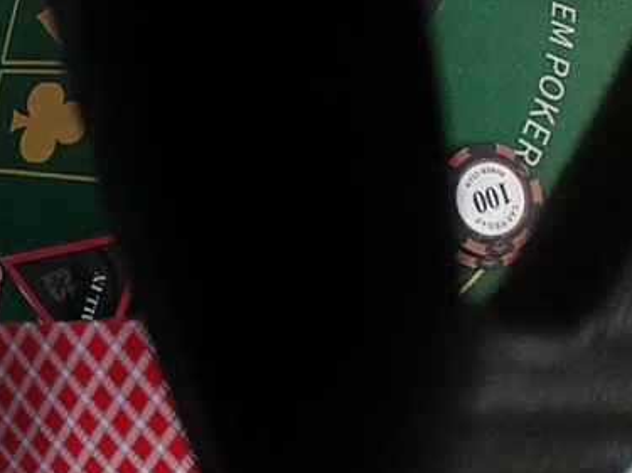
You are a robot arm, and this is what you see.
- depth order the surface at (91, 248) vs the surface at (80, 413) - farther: the surface at (91, 248)
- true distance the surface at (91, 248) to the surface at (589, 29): 8.3 inches
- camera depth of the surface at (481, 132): 8.0 inches
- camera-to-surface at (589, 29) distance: 8.1 inches
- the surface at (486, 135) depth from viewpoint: 8.0 inches
